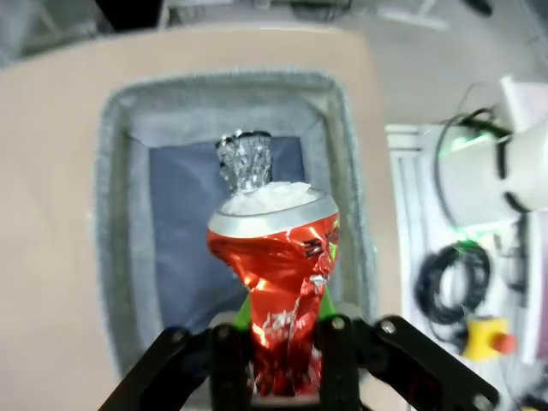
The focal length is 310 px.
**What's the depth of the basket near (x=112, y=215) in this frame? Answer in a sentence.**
I'd say 24.7 centimeters.

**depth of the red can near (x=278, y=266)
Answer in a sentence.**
The camera is 10.5 centimeters from the red can near (x=278, y=266).

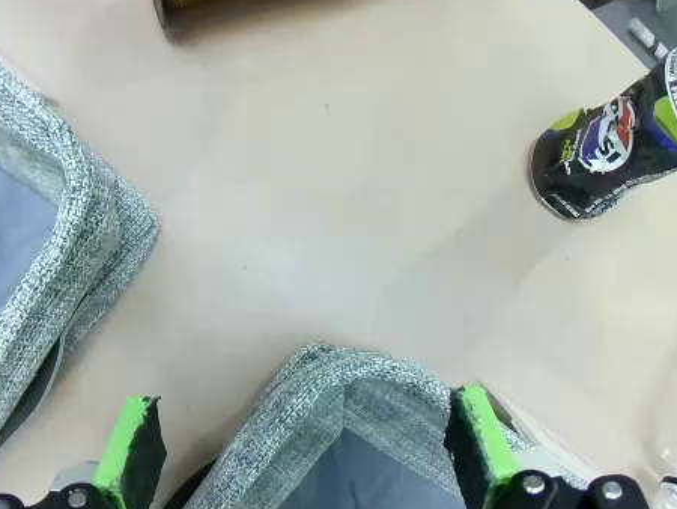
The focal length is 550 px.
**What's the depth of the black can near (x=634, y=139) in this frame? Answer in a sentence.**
I'd say 23.5 centimeters.

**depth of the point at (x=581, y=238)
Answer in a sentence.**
The camera is 31.3 centimeters from the point at (x=581, y=238).

